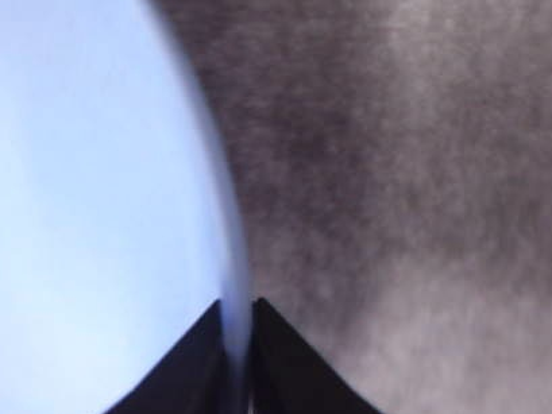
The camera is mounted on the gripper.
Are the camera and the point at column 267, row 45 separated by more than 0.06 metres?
Yes.
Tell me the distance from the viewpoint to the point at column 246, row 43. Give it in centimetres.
~14.8 centimetres.
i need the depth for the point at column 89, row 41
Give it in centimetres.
~14.0 centimetres.
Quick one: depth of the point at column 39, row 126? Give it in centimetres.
~15.2 centimetres.
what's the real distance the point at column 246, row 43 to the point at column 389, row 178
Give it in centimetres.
~4.8 centimetres.
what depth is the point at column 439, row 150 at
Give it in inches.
~5.3 inches.
